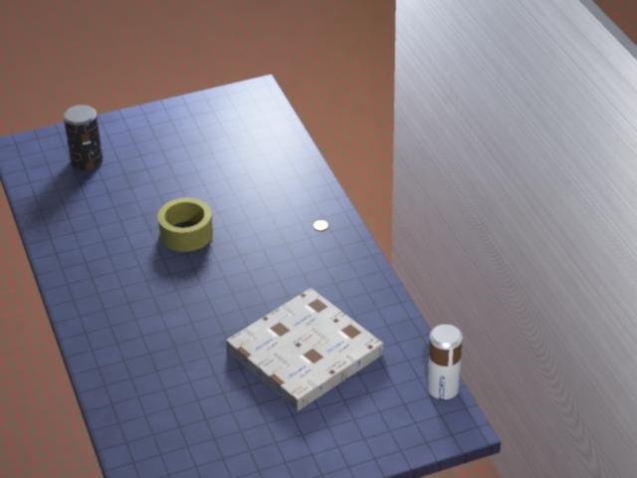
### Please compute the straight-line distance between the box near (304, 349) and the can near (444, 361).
0.26 m

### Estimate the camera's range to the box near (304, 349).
2.56 m

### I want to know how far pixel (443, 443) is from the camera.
2.43 m

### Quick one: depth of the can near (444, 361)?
2.44 m

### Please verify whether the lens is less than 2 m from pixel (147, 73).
No

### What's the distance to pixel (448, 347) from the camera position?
2.42 m

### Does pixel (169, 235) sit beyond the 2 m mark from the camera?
Yes

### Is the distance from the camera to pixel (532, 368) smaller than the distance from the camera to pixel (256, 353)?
No

